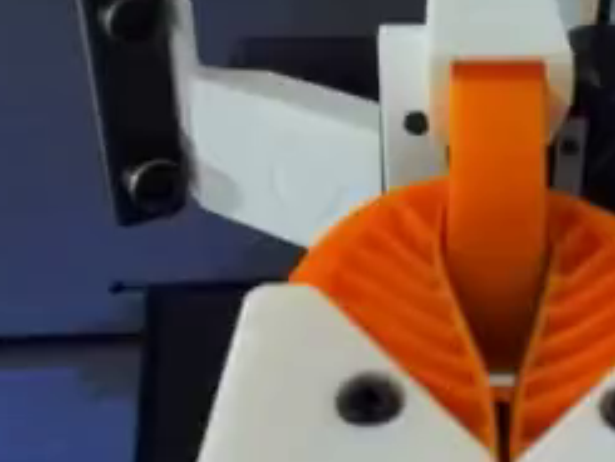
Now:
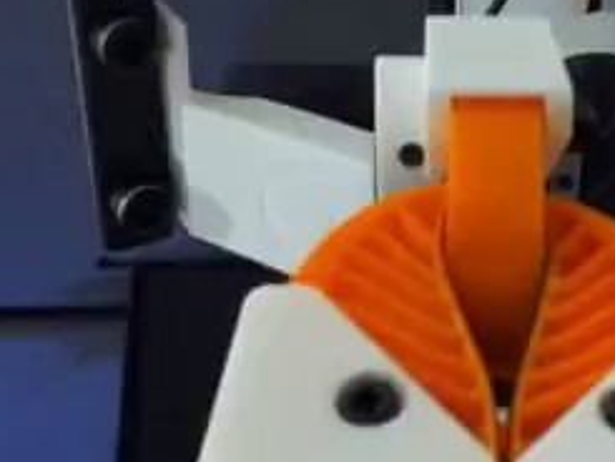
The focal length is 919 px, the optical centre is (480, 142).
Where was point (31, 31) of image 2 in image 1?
[45, 62]
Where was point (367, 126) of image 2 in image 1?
[372, 96]
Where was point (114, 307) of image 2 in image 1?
[129, 333]
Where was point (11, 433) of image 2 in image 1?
out of view
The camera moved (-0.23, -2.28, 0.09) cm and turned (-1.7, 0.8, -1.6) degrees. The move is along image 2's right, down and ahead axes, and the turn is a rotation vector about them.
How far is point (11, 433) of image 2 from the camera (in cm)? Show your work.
Same point in image 1: out of view, so can't triangulate
Estimated depth ≈ 213.6 cm
